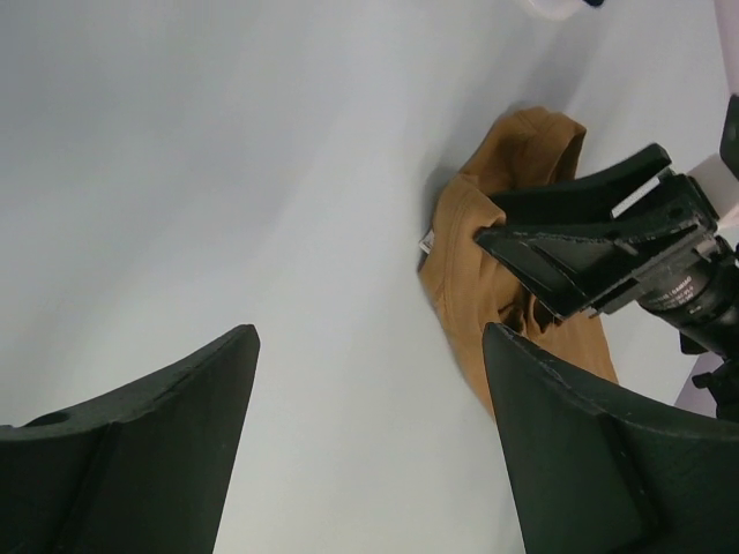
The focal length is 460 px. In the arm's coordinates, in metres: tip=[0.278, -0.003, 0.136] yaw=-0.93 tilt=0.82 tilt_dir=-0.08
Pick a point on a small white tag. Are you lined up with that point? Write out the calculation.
Small white tag: at (427, 242)
Spot straight below the gripper: (228, 249)
Gap right in the image ≈ 0.144 m
Gap up in the image ≈ -0.016 m
Image right, in the arm's axes = (cos(yaw), sin(yaw)) = (cos(-0.93), sin(-0.93)) = (0.598, -0.802)
Image up, in the arm's axes = (-sin(yaw), cos(yaw)) = (0.802, 0.598)
Move = gap right * image right + gap up * image up = 0.144 * (0.598, -0.802) + (-0.016) * (0.802, 0.598) = (0.073, -0.125) m
Target = tip + move = (0.278, -0.003) + (0.073, -0.125) = (0.351, -0.128) m
Length of the move = sqrt(0.073^2 + (-0.125)^2) = 0.145 m
Lined up (within 0.02 m)? 0.145 >= 0.02, so no
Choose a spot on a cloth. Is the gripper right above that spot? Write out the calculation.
Cloth: at (532, 147)
Spot straight below the gripper: (228, 249)
Gap right in the image ≈ 0.226 m
Gap up in the image ≈ 0.049 m
Image right, in the arm's axes = (cos(yaw), sin(yaw)) = (cos(-0.93), sin(-0.93)) = (0.598, -0.802)
Image up, in the arm's axes = (-sin(yaw), cos(yaw)) = (0.802, 0.598)
Move = gap right * image right + gap up * image up = 0.226 * (0.598, -0.802) + 0.049 * (0.802, 0.598) = (0.174, -0.152) m
Target = tip + move = (0.278, -0.003) + (0.174, -0.152) = (0.452, -0.155) m
Length of the move = sqrt(0.174^2 + (-0.152)^2) = 0.231 m
Lined up (within 0.02 m)? 0.231 >= 0.02, so no
